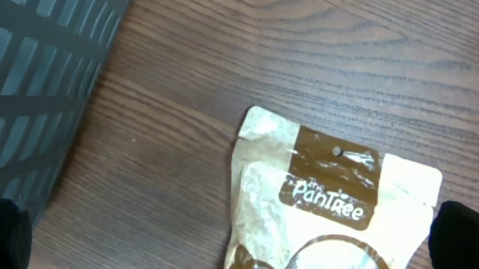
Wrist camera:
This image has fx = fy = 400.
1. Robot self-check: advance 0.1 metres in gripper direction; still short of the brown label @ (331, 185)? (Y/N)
Y
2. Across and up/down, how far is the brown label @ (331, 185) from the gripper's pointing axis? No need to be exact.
0.09 metres right / 0.13 metres down
